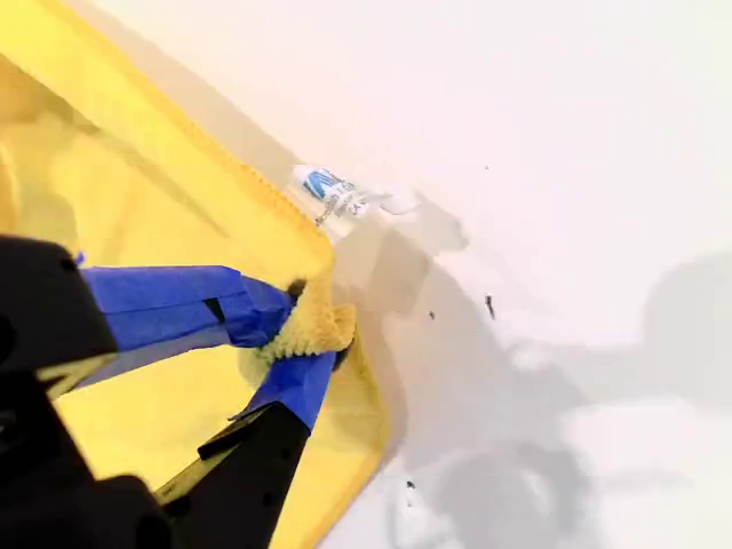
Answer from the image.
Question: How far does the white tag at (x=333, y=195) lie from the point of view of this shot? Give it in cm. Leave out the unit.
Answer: 19

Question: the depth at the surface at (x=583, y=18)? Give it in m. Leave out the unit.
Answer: 0.16

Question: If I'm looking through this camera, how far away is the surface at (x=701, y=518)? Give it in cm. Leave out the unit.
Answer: 16

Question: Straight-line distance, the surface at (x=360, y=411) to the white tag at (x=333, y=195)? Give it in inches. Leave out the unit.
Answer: 3

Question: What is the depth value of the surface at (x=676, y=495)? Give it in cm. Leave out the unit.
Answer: 17

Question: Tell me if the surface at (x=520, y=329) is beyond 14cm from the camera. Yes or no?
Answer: yes

